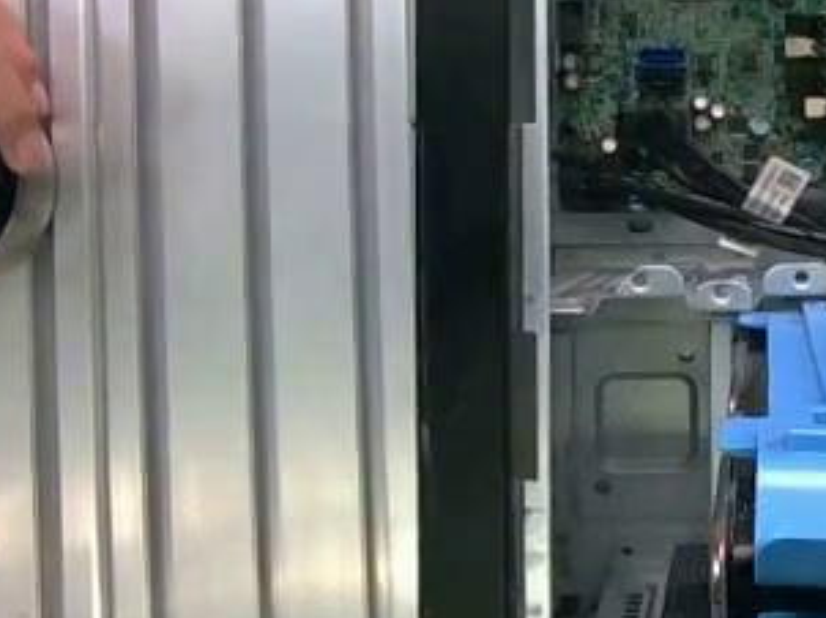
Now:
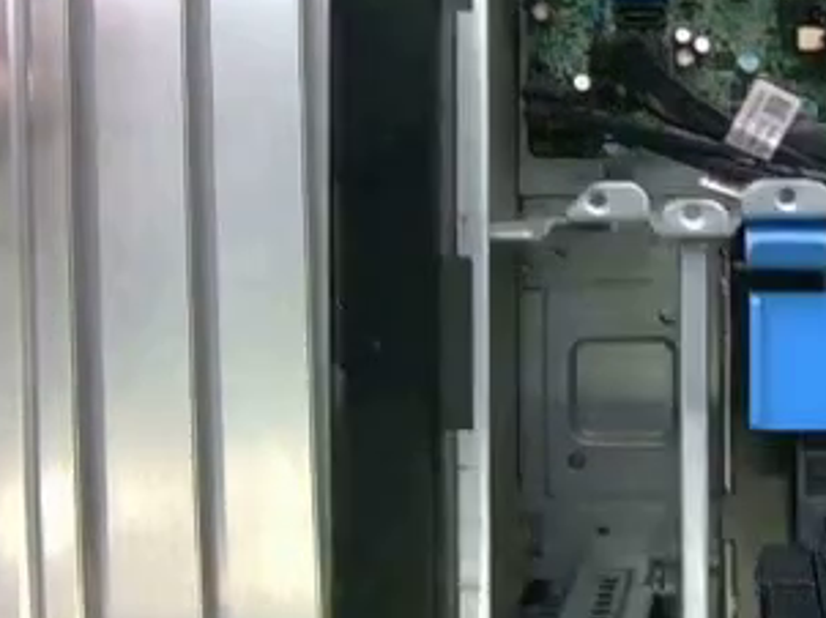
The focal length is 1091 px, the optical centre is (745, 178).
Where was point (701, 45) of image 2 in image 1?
[717, 111]
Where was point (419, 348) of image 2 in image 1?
[493, 410]
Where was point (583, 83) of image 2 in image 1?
[610, 146]
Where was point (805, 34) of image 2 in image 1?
[811, 103]
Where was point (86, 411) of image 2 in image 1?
[152, 441]
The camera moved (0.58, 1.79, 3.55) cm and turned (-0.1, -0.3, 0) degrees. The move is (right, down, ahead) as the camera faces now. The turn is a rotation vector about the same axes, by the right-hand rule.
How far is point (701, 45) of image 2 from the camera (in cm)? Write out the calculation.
Match in image 1: (717, 111)
Lens distortion: small
With the camera's turn undone = (717, 111) rotated by (0.1, 0.3, 0) degrees = (723, 109)
Parallax in y = 109 − 45 = 64 px
Pixels from centre = 109 − 178 = -69 px
Depth = (focal length × move down − pixels from centre × move ahead) ÷ parallax = (1091 × 1.79 − (-69) × 3.55) ÷ 64 = (1952.89 − (-244.95)) ÷ 64 = 2197.84 ÷ 64 = 34.3 cm
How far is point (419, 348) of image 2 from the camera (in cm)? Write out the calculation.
Match in image 1: (493, 410)
Lens distortion: small
With the camera's turn undone = (493, 410) rotated by (0.1, 0.3, 0) degrees = (499, 408)
Parallax in x = 499 − 419 = 80 px
Pixels from centre = 499 − 745 = -246 px
Depth = (focal length × move right − pixels from centre × move ahead) ÷ parallax = (1091 × 0.58 − (-246) × 3.55) ÷ 80 = (632.78 − (-873.3)) ÷ 80 = 1506.08 ÷ 80 = 18.8 cm
